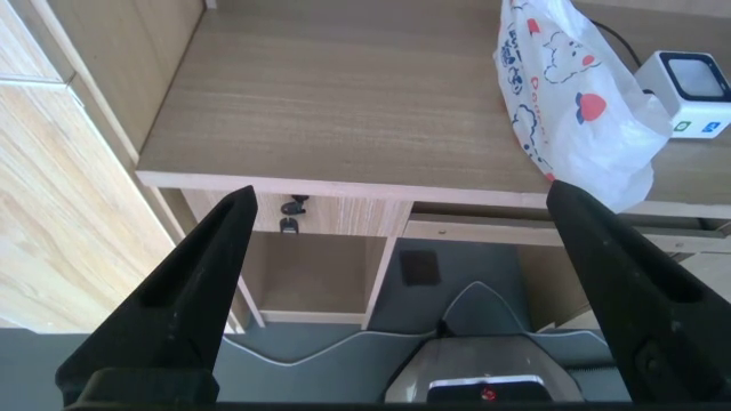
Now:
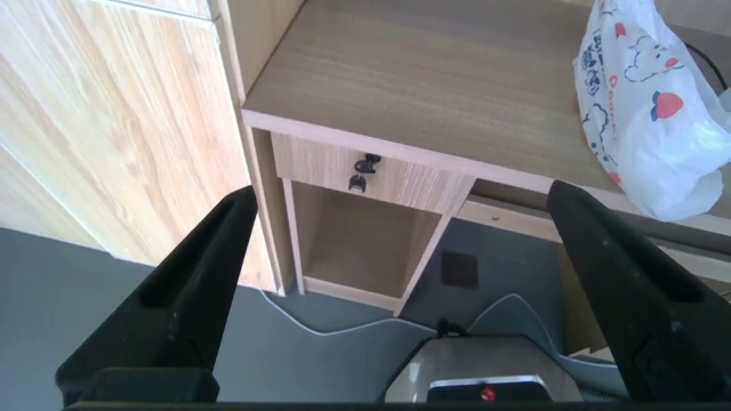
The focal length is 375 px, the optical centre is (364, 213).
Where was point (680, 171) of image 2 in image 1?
[614, 171]
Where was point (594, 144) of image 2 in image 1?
[527, 146]
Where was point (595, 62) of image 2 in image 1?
[514, 59]
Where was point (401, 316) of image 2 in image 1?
[370, 328]
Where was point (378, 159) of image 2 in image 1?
[306, 197]
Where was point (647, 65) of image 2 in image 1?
[564, 64]
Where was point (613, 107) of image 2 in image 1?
[539, 110]
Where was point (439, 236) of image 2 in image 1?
[389, 254]
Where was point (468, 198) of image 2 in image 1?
[410, 218]
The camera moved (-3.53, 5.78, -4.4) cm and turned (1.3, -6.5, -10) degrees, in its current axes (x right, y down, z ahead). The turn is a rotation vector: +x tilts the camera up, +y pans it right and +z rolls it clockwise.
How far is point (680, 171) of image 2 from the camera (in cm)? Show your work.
In image 1: (614, 171)
Lens distortion: small
Without the rotation = (614, 171) rotated by (-1.3, 6.5, 10) degrees = (684, 228)
Disparity in y = 228 − 171 = 57 px
Pixels from centre = 228 − 213 = 15 px
Depth = (focal length × move down − pixels from centre × move ahead) ÷ disparity = (375 × 5.78 − 15 × (-4.4)) ÷ 57 = (2167.5 − (-66)) ÷ 57 = 2233.5 ÷ 57 = 39.2 cm
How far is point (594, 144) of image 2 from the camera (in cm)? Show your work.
In image 1: (527, 146)
Lens distortion: small
Without the rotation = (527, 146) rotated by (-1.3, 6.5, 10) degrees = (589, 186)
Disparity in y = 186 − 144 = 42 px
Pixels from centre = 186 − 213 = -27 px
Depth = (focal length × move down − pixels from centre × move ahead) ÷ disparity = (375 × 5.78 − (-27) × (-4.4)) ÷ 42 = (2167.5 − 118.8) ÷ 42 = 2048.7 ÷ 42 = 48.8 cm
